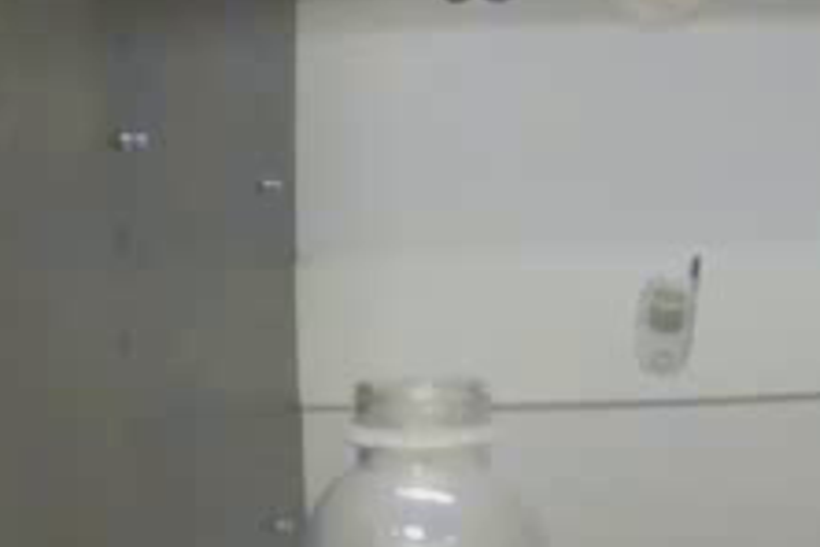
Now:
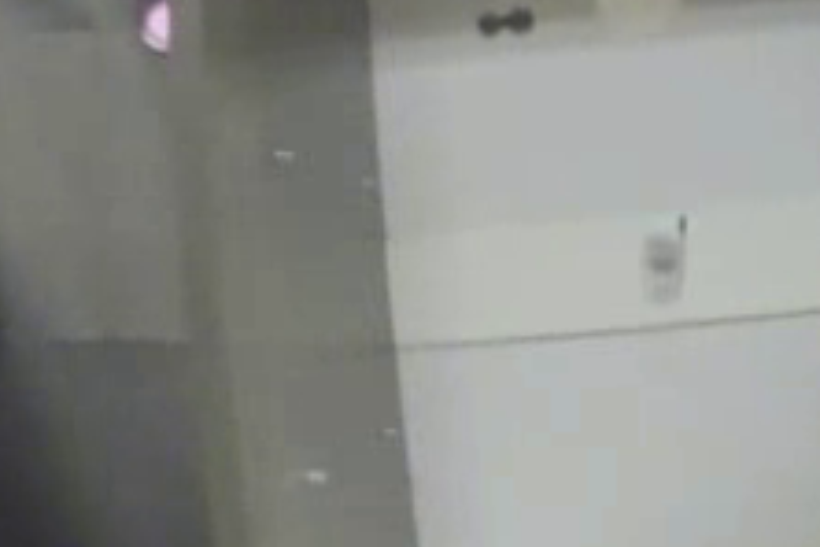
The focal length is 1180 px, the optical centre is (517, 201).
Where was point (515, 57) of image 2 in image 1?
[487, 31]
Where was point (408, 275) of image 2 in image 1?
[321, 312]
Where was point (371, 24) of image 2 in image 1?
out of view
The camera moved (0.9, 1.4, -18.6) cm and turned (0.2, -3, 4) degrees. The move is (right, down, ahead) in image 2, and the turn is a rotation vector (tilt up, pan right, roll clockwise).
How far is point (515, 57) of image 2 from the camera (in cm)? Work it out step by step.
Match in image 1: (487, 31)
Lens distortion: too large to triangulate
Depth ≈ 74.8 cm
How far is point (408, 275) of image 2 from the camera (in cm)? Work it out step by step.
Match in image 1: (321, 312)
Lens distortion: too large to triangulate
Depth ≈ 74.1 cm
